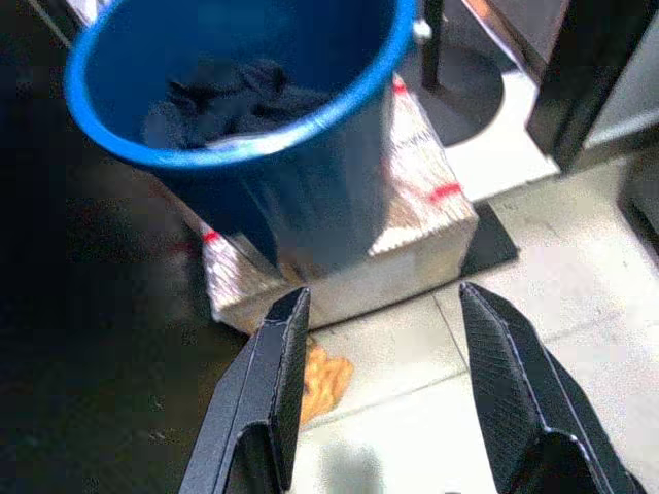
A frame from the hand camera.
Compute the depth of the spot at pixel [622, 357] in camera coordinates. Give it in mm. The spot at pixel [622, 357] sits about 716 mm away.
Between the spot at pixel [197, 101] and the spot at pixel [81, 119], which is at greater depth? Looks like the spot at pixel [197, 101].
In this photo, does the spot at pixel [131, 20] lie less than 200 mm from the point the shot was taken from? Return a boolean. false
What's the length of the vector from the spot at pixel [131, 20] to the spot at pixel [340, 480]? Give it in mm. Around 703 mm, point to point.
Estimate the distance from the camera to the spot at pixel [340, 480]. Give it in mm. Close to 685 mm.
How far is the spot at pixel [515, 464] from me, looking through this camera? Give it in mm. The spot at pixel [515, 464] sits about 74 mm away.
